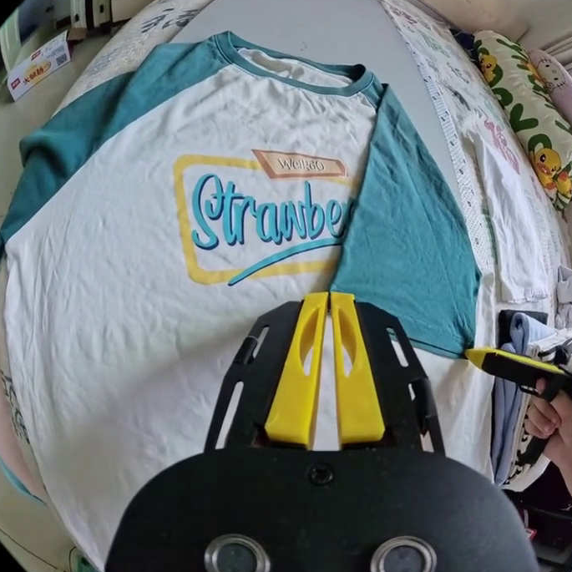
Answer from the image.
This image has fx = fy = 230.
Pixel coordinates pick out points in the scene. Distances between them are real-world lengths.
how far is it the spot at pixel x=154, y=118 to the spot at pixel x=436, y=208 Roughly 39.1 centimeters.
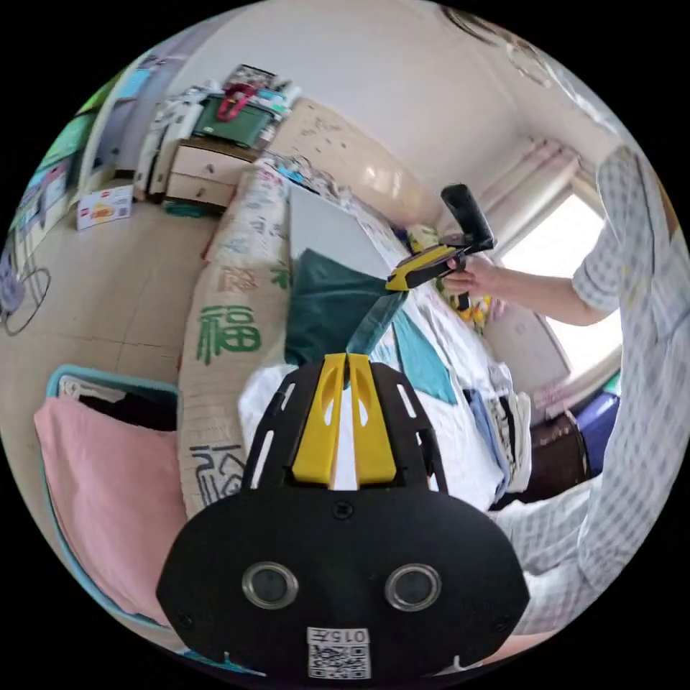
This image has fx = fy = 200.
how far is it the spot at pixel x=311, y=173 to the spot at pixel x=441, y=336 Roughly 157.4 centimeters.
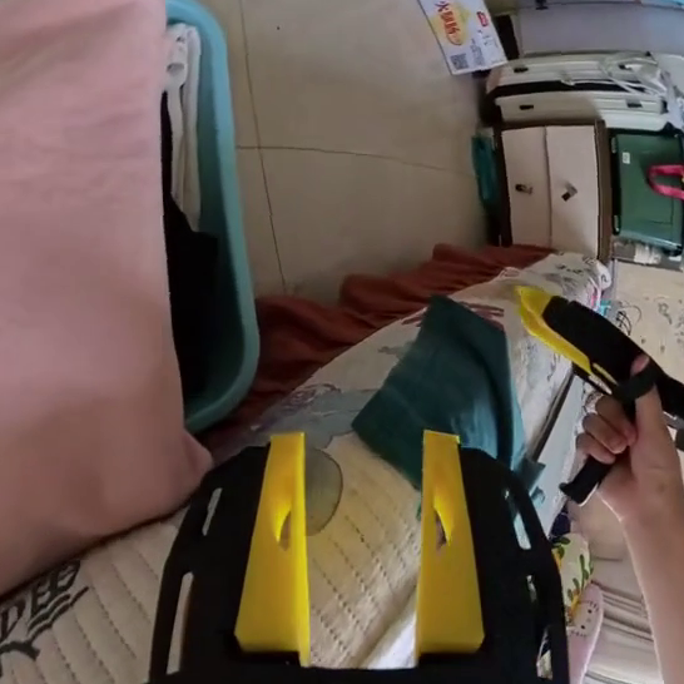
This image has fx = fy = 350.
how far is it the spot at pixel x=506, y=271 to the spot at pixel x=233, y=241 Roughly 67.0 centimeters.
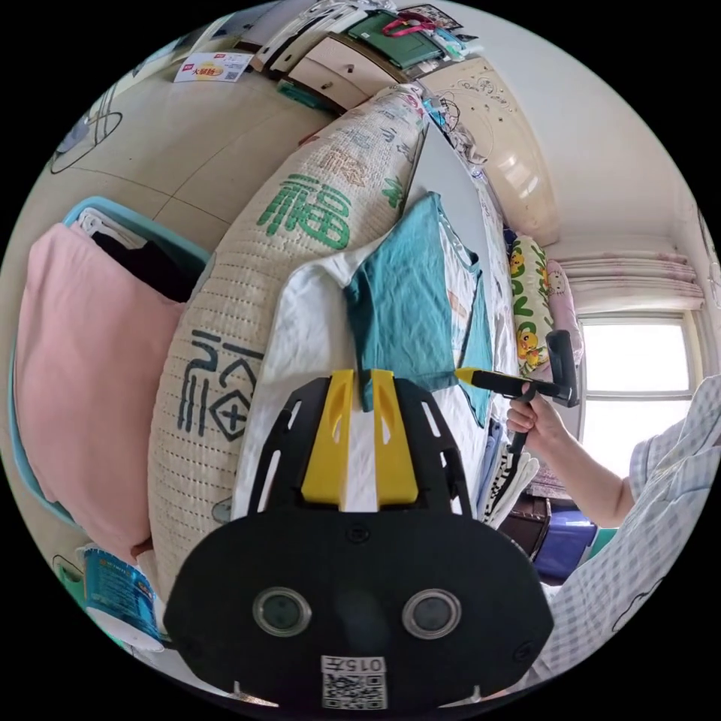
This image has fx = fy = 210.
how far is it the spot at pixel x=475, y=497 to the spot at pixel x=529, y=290 Roughly 160.7 centimeters.
